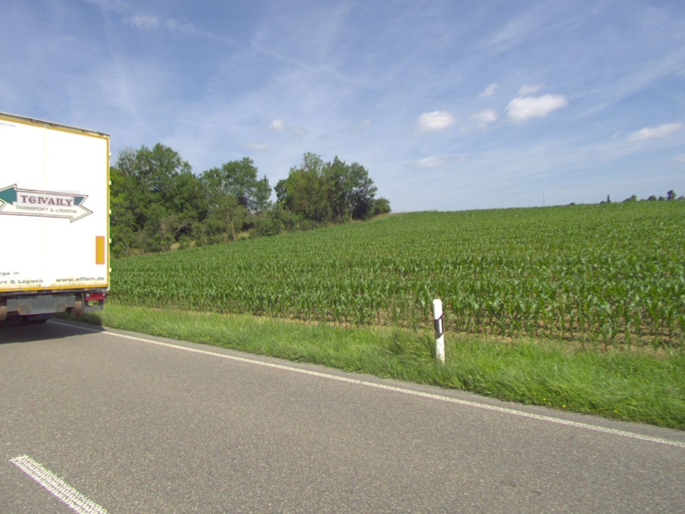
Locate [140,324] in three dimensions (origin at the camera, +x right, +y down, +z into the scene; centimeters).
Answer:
(-435, 142, 990)

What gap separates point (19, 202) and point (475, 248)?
21.4m

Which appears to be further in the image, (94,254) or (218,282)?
(218,282)

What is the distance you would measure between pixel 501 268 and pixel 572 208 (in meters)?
54.6

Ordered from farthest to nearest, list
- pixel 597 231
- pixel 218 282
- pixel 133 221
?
pixel 597 231 > pixel 218 282 > pixel 133 221

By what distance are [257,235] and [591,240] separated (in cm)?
5947

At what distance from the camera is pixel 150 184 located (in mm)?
8424

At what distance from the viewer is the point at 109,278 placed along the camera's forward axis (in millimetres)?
7777

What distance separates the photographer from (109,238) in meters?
7.77

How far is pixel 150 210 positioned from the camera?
8495 mm

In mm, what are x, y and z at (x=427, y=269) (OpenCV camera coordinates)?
(3161, 464, 18416)

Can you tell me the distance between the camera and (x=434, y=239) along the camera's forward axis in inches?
1452

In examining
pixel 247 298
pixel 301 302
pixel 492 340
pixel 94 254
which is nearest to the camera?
pixel 94 254

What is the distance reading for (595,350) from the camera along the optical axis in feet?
27.6

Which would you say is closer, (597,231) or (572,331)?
(572,331)

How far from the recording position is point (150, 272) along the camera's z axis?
858 centimetres

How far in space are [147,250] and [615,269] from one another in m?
12.6

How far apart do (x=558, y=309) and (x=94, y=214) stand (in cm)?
879

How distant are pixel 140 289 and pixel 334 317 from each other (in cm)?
586

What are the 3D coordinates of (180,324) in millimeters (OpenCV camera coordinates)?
(-3419, 1387, 9776)

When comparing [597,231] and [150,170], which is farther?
[597,231]

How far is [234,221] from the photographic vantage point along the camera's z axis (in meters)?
77.4

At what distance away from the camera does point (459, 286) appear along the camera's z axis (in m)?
12.8
